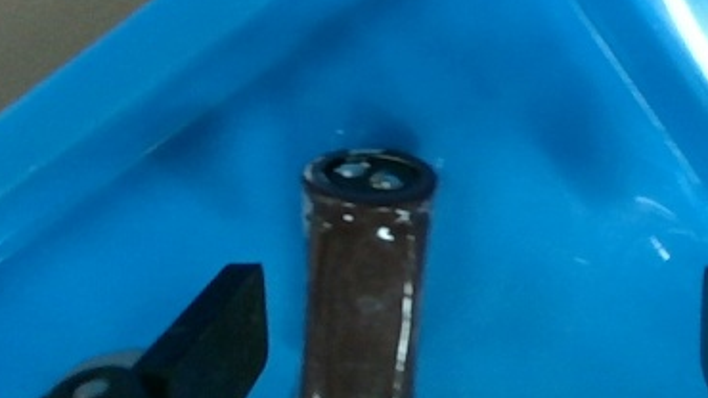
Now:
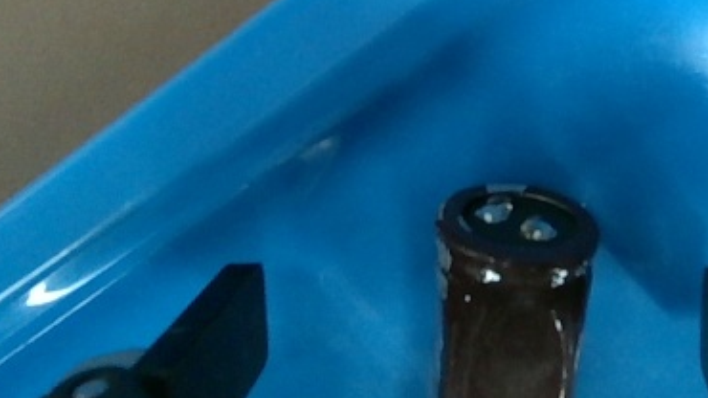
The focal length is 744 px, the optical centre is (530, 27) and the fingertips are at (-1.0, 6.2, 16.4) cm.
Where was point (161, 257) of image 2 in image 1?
[65, 220]
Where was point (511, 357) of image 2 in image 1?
[363, 283]
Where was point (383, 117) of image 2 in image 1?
[262, 88]
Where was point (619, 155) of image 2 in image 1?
[459, 120]
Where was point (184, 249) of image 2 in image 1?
[86, 210]
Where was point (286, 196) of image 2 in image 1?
[177, 157]
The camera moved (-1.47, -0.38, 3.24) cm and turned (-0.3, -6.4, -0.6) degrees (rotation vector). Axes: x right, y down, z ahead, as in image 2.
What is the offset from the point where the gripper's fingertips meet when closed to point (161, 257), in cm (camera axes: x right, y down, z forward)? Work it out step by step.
Same point in image 1: (65, 220)
Lens distortion: small
Corrected for the turn = (65, 220) rotated by (0.3, 6.4, 0.6) degrees = (172, 200)
Parallax in y = 200 - 257 = -57 px
Pixels from centre = 200 - 27 = 173 px
Depth = (focal length · move down - pixels from centre · move ahead) / parallax = (744 · (-0.38) - 173 · 3.24) / (-57) = (-282.72 - 560.52) / (-57) = -843.24 / (-57) = 14.8 cm
Right of the camera = (x - centre x) · depth / focal length = (161 - 530) · 14.8 / 744 = -7.3 cm
Down from the camera = (y - centre y) · depth / focal length = (257 - 27) · 14.8 / 744 = 4.6 cm
From the fingertips = (right, down, depth) - fingertips = (-7.3, 4.6, 14.8) - (-1.0, 6.2, 16.4) = (-6.3, -1.6, -1.6) cm
Between the fingers? no
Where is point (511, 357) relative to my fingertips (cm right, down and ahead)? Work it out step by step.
Same point in image 1: (363, 283)
Lens distortion: small
Corrected for the turn = (363, 283) rotated by (0.3, 6.4, 0.6) degrees = (446, 273)
Parallax in y = 273 - 357 = -84 px
Pixels from centre = 273 - 27 = 246 px
Depth = (focal length · move down - pixels from centre · move ahead) / parallax = (744 · (-0.38) - 246 · 3.24) / (-84) = (-282.72 - 797.04) / (-84) = -1079.76 / (-84) = 12.9 cm
Right of the camera = (x - centre x) · depth / focal length = (511 - 530) · 12.9 / 744 = -0.3 cm
Down from the camera = (y - centre y) · depth / focal length = (357 - 27) · 12.9 / 744 = 5.7 cm
From the fingertips = (right, down, depth) - fingertips = (-0.3, 5.7, 12.9) - (-1.0, 6.2, 16.4) = (0.7, -0.5, -3.5) cm
Between the fingers? maybe
